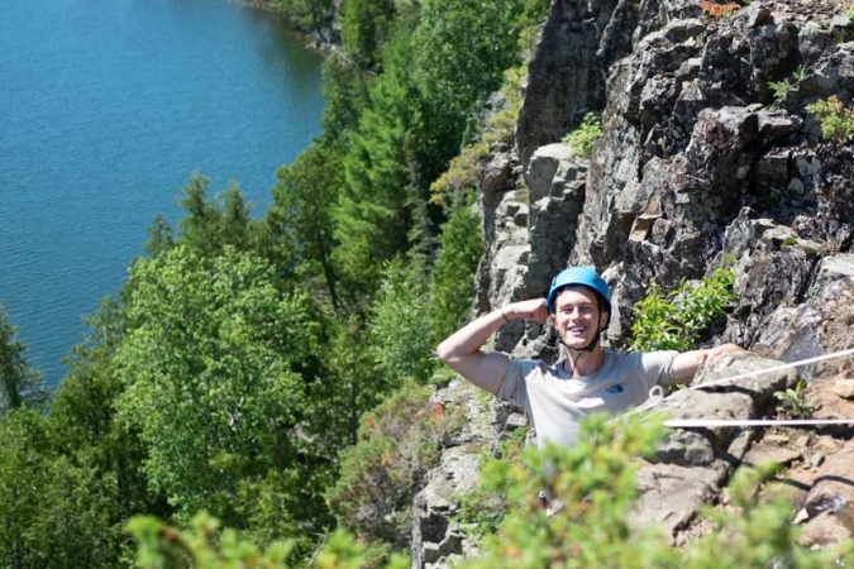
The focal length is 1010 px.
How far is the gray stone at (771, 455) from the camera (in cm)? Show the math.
Endpoints: (744, 455), (801, 455)
Real size ≈ 33.5 cm
Apparent size = 801 - 744 = 57 px
Distance from the camera = focal length × real size / apparent size = 1010 × 33.5 / 57 = 593.6 cm
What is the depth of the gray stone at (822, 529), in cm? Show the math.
Endpoints: (797, 534), (853, 534)
Real size ≈ 29.2 cm
Apparent size = 853 - 797 = 56 px
Distance from the camera = focal length × real size / apparent size = 1010 × 29.2 / 56 = 526.6 cm
